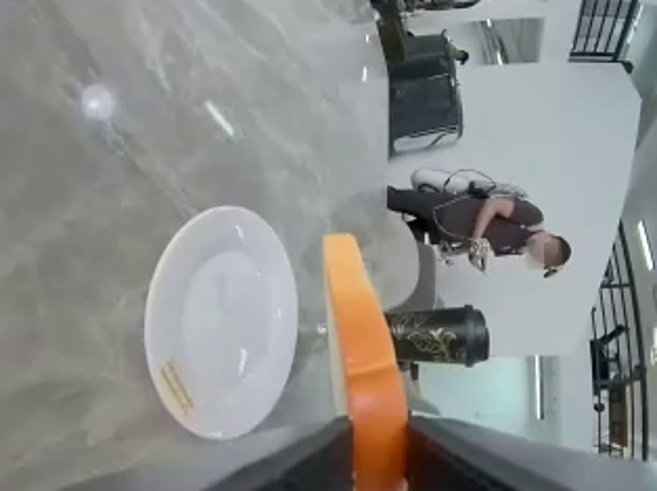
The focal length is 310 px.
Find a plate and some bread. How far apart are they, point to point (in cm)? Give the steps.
Plate: pixel (220, 318), depth ≈ 19.0 cm
Bread: pixel (369, 356), depth ≈ 10.8 cm
Gap across the image ≈ 9.8 cm
Depth gap = 19.0 - 10.8 = 8.2 cm
Total distance = sqrt(gap across the image^2 + depth gap^2) = sqrt(9.8^2 + 8.2^2) = 12.8 cm
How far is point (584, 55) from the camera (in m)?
3.604
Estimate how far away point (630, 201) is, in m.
5.502
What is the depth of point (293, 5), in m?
0.295
